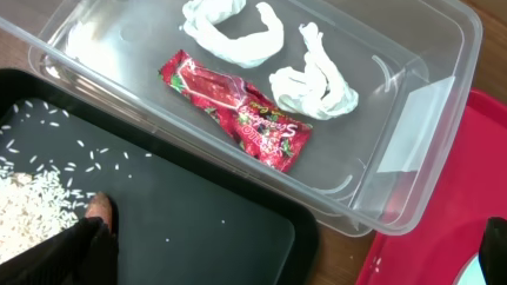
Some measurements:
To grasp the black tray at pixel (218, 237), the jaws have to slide left.
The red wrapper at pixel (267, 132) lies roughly 228 mm from the fingertips.
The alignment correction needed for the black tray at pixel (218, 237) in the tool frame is 64 mm to the left and 160 mm down.
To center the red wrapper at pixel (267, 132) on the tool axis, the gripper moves 25 mm to the left and 92 mm down.
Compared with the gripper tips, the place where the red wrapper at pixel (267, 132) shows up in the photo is higher.
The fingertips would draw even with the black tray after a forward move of 157 mm.
